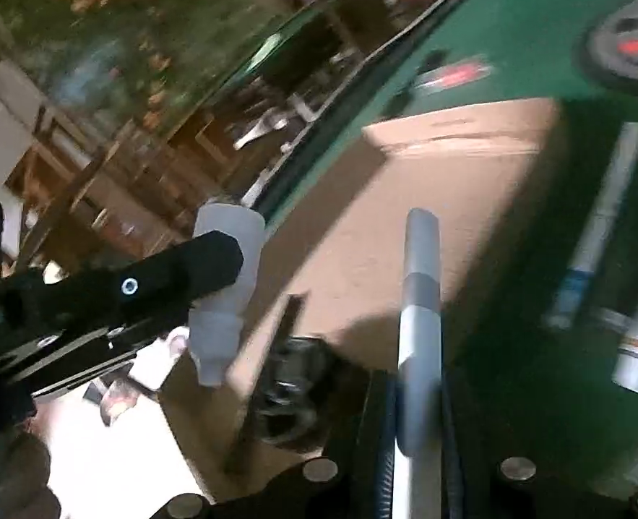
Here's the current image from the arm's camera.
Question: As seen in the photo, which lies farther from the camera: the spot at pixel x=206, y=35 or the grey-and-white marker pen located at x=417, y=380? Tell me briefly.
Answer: The spot at pixel x=206, y=35 is the farther one.

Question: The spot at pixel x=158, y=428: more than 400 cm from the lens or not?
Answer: No

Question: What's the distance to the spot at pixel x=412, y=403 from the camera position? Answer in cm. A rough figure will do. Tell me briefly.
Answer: Around 11 cm.

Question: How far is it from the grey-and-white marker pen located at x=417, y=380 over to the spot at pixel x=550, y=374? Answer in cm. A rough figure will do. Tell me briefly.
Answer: About 10 cm, straight-line.

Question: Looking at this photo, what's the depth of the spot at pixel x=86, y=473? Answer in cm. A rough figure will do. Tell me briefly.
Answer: I'd say 241 cm.

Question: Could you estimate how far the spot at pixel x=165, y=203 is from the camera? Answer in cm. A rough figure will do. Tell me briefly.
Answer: Depth: 227 cm.

